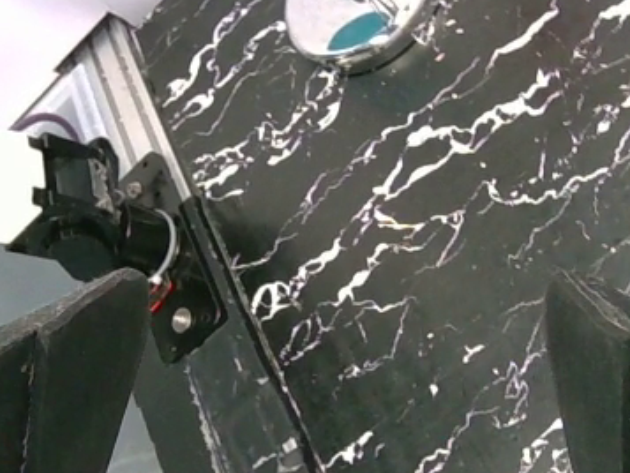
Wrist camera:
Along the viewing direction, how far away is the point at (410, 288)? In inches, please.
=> 18.4
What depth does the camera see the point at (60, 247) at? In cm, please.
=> 51.0
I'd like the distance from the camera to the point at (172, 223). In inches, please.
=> 23.4
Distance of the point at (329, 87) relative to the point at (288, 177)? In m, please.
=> 0.080
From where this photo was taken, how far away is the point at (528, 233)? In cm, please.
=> 42.7
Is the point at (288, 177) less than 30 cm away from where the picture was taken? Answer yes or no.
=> No
